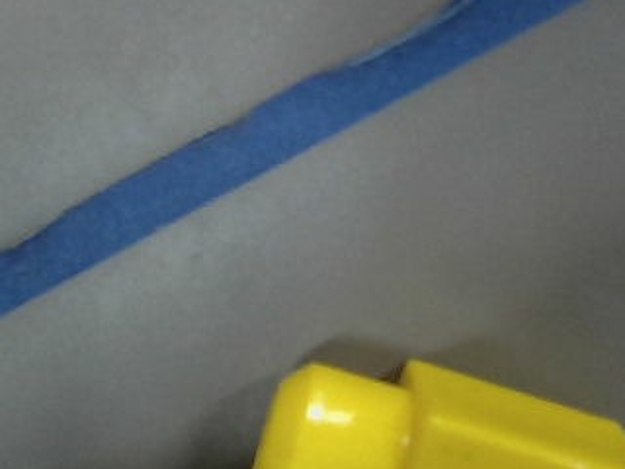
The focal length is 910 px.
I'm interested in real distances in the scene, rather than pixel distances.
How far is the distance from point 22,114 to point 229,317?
0.160 feet

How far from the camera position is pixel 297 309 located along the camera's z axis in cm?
15.5

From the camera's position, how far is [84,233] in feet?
0.506

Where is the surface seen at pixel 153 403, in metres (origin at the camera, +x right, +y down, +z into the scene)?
(-0.028, 0.030, 0.158)

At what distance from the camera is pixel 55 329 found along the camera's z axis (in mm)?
156

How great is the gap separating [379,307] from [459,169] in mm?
27

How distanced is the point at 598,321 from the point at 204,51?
0.081m

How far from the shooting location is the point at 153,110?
5.96 inches

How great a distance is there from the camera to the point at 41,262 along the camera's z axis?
0.155m

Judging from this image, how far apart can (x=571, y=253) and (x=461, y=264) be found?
0.018 m

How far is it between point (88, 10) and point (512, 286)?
0.276 ft

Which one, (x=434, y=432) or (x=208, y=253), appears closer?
(x=434, y=432)

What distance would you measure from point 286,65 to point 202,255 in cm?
3.5

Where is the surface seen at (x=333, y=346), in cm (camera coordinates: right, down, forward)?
(0.4, 1.9, 15.6)

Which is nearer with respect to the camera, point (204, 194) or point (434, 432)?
point (434, 432)

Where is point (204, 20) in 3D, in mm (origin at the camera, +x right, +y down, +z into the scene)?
(-18, -35, 149)

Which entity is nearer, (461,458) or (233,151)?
(461,458)

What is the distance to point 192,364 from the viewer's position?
0.157 meters

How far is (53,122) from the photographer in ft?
0.498

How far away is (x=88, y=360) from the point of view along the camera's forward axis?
15.7cm

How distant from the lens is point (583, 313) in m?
0.155
